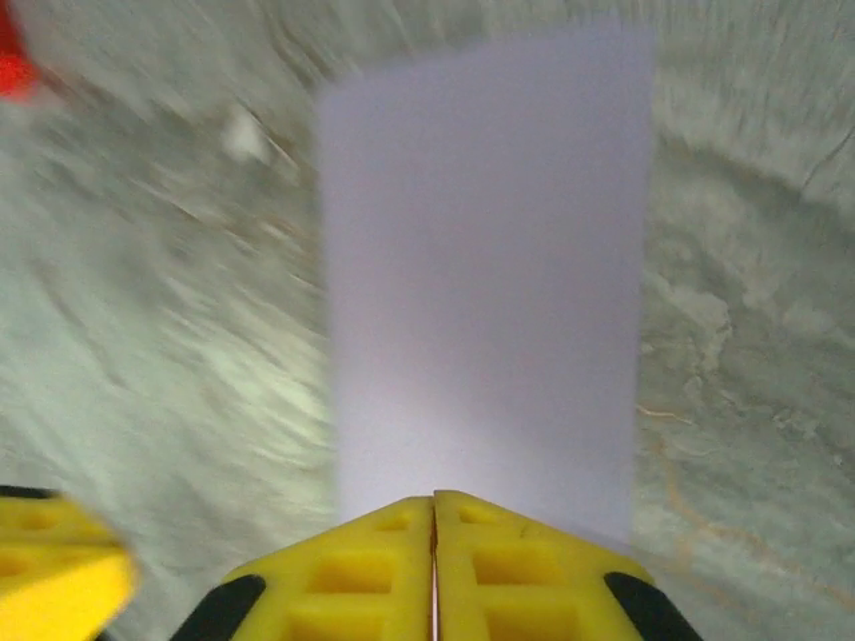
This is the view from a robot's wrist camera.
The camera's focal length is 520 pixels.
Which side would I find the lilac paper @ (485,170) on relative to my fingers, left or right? right
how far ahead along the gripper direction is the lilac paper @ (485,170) 74 millimetres
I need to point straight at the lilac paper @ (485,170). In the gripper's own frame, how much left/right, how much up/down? 14 millimetres to the right, 49 millimetres up
